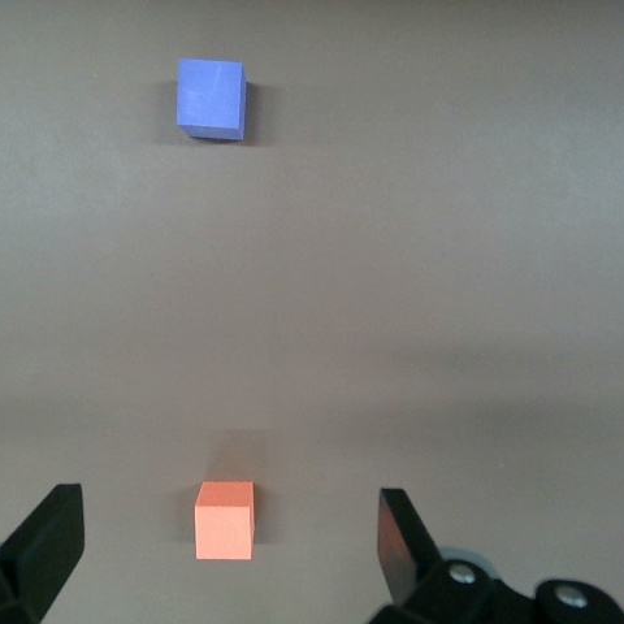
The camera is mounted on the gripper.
Q: Would a finger opening of 1 in be too small for the cube at column 226, row 501?
A: yes
Q: Which is it in the photo: is the blue block at column 211, row 85 up or down from the cube at column 226, row 501?
A: up
Q: right or left: to end up in the horizontal centre of the frame, which way does the blue block at column 211, row 85 move?
A: right
